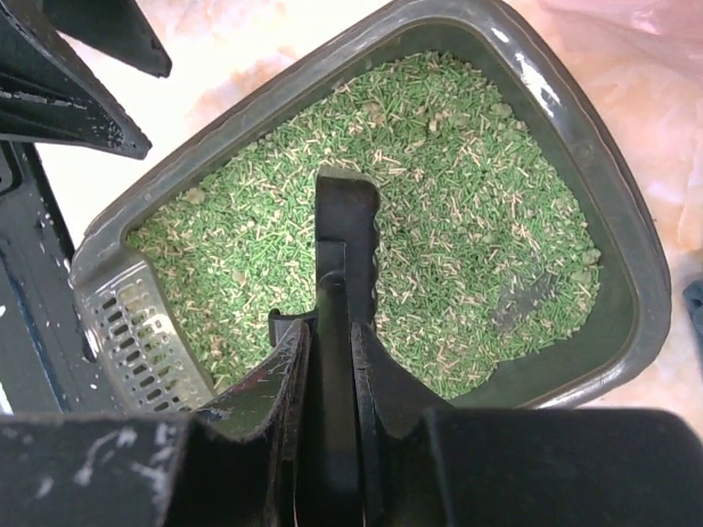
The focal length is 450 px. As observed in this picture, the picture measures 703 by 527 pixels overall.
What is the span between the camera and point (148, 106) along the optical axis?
0.36 m

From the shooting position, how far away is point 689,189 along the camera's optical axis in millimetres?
295

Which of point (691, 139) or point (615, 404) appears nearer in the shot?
point (691, 139)

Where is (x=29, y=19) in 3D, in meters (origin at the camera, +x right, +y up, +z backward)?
(-0.120, 0.091, -0.165)

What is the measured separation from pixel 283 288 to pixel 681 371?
0.29 meters

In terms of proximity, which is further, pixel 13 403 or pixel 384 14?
pixel 13 403

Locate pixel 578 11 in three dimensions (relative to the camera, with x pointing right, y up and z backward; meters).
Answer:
(0.103, 0.115, -0.204)

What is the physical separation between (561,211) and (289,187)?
183 millimetres

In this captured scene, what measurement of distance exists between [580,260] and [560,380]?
0.299 feet

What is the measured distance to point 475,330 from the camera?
32.7cm

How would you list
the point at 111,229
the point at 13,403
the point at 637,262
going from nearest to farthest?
1. the point at 637,262
2. the point at 111,229
3. the point at 13,403

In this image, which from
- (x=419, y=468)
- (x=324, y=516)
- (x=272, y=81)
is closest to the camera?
(x=419, y=468)

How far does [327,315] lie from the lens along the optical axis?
14.7 centimetres

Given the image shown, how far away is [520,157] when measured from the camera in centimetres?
30.5

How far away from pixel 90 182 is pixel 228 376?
208 millimetres

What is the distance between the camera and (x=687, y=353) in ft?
1.00

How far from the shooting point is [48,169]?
0.39 metres

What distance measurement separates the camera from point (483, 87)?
30.1 centimetres

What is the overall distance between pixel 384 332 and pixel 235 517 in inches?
10.73

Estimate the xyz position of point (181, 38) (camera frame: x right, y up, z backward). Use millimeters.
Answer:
(-134, 178, -350)

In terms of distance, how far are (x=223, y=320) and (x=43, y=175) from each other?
22.1 cm

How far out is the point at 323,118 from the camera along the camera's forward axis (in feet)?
0.98

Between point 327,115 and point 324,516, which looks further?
point 327,115
